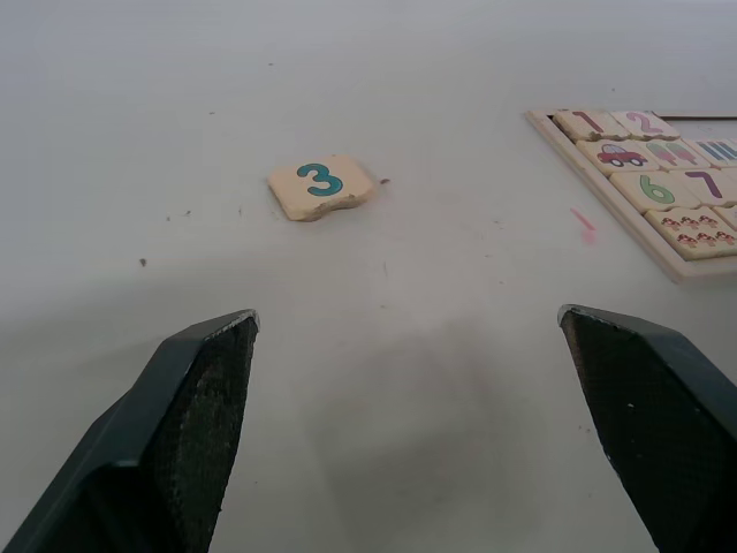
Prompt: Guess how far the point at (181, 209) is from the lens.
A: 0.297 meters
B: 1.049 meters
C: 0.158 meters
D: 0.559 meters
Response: C

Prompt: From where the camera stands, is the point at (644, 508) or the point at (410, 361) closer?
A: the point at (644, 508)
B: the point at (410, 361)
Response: A

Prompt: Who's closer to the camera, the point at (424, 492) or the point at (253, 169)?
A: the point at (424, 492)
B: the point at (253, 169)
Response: A

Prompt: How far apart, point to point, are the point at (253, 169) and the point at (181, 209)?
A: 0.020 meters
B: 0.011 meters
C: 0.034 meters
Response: C

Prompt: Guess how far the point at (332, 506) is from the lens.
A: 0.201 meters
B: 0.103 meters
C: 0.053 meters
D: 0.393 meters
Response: B

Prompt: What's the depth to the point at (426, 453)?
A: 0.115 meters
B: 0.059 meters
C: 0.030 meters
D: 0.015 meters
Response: A

